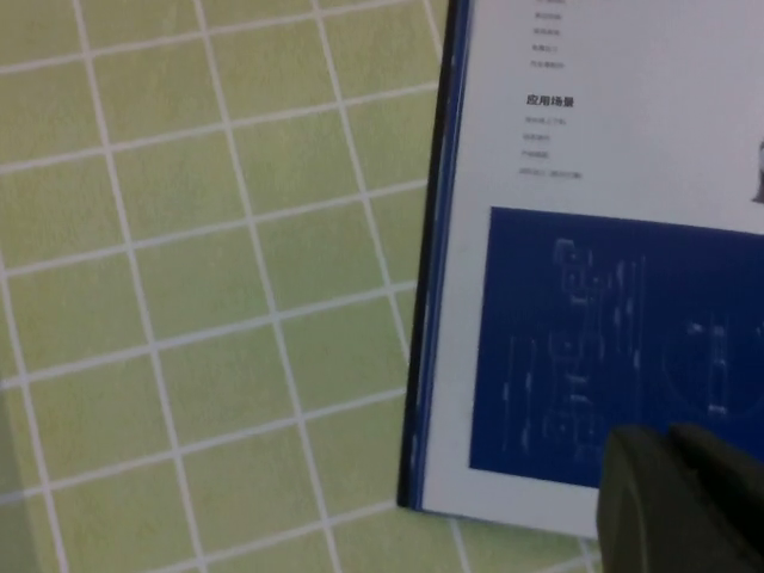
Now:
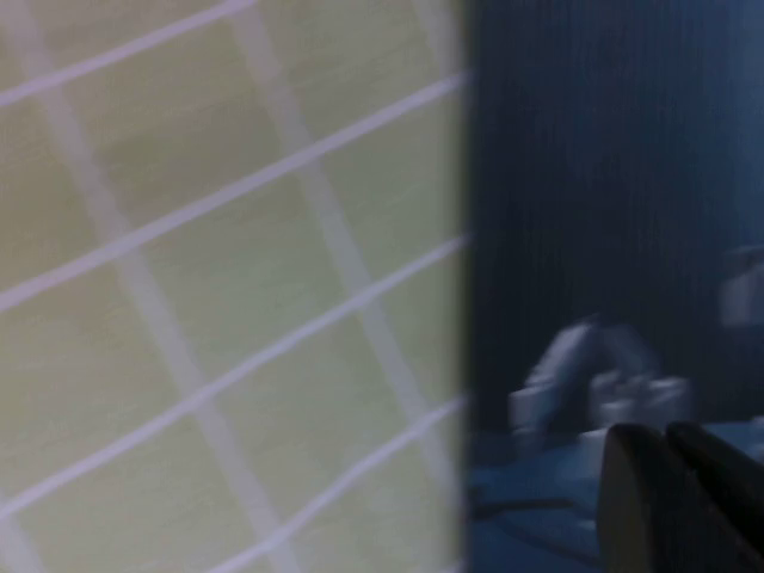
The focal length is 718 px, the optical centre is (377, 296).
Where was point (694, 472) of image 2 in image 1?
on the gripper
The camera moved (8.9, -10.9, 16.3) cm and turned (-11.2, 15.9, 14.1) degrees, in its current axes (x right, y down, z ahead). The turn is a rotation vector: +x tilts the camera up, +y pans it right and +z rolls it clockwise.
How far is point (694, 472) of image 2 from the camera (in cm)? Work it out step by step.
Same point in image 1: it moves with the camera, so can't triangulate
Depth by eye ≈ 9.5 cm
